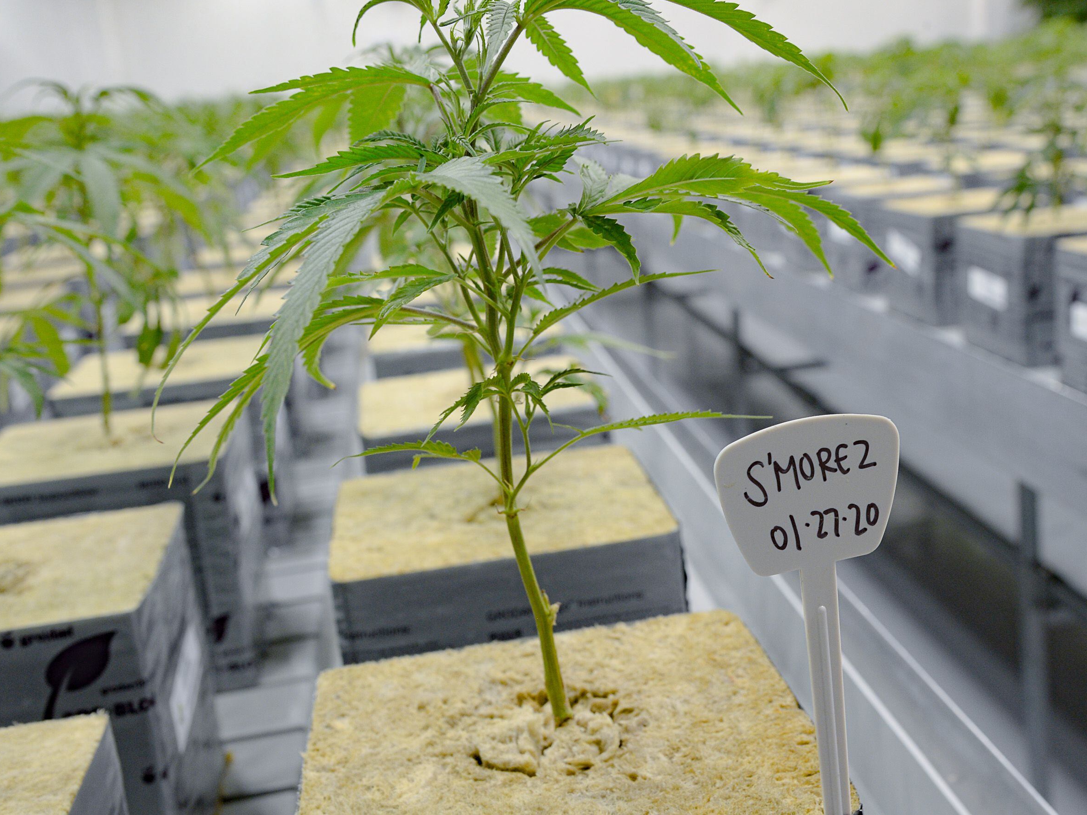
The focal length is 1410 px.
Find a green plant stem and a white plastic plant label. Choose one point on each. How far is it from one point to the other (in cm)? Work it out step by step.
Green plant stem: pixel (525, 562), depth ≈ 51.3 cm
White plastic plant label: pixel (809, 490), depth ≈ 43.8 cm
Gap in the image plane ≈ 10.0 cm
Depth gap = 51.3 - 43.8 = 7.5 cm
Distance = sqrt(gap in the image plane^2 + depth gap^2) = sqrt(10.0^2 + 7.5^2) = 12.5 cm
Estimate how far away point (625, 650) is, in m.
0.587
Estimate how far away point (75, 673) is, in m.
0.621
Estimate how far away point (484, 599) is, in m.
0.652
